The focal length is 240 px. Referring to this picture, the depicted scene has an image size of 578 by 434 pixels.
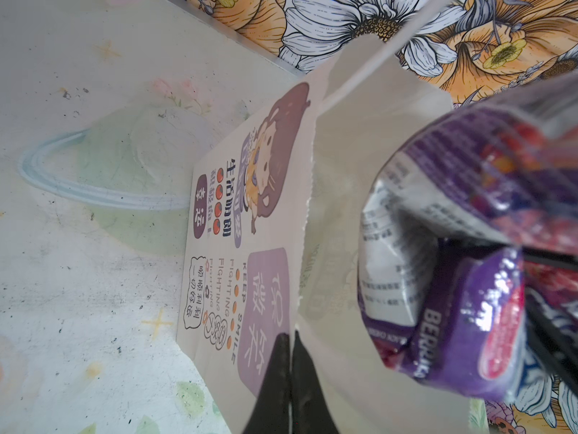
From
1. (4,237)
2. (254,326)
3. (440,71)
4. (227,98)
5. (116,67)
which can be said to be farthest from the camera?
(440,71)

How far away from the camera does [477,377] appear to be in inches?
2.81

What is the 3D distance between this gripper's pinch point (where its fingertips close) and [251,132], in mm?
128

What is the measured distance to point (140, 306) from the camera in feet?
0.91

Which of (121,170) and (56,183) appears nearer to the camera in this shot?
(56,183)

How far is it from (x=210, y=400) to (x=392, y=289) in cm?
31.1

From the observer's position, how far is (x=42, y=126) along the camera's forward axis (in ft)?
0.85

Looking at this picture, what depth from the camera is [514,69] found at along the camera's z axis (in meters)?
0.50

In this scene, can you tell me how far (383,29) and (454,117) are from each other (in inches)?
19.12

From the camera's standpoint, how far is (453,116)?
66 mm

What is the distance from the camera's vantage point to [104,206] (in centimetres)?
27.8

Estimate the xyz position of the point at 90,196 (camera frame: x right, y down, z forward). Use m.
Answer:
(-0.221, -0.022, 0.272)

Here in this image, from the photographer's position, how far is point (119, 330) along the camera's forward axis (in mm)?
265

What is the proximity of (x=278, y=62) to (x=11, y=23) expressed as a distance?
1.218ft

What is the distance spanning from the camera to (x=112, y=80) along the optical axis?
30.6 cm

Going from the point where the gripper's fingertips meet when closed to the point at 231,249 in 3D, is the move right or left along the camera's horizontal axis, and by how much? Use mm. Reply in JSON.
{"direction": "left", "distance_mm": 41}

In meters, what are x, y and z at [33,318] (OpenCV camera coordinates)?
(-0.240, 0.089, 0.233)

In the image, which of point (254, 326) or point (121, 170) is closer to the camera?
point (254, 326)

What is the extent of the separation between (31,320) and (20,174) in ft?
0.44

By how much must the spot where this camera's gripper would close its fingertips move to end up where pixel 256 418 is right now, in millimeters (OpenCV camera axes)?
(-8, -2, -35)

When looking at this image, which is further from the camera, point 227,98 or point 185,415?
point 227,98

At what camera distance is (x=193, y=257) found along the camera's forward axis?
271 mm

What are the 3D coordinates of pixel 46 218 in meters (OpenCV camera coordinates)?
(-0.247, 0.002, 0.250)

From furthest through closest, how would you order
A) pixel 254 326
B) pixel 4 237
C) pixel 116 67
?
pixel 116 67 → pixel 4 237 → pixel 254 326

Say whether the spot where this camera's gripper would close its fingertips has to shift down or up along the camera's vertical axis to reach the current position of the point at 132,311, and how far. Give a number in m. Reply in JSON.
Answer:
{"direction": "down", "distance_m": 0.049}

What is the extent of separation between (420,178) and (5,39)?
0.42m

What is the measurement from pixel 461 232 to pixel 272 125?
0.10 metres
